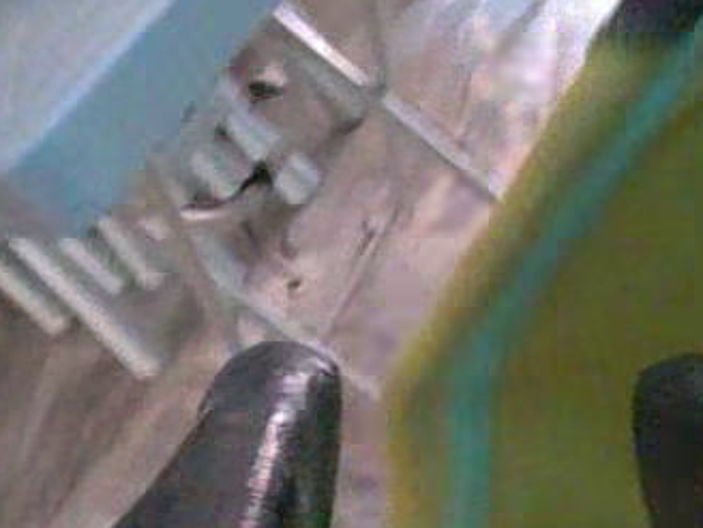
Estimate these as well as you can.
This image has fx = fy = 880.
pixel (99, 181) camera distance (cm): 42.1
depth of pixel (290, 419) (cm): 8.0
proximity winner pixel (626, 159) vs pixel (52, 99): pixel (626, 159)
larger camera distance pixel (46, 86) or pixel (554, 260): pixel (46, 86)
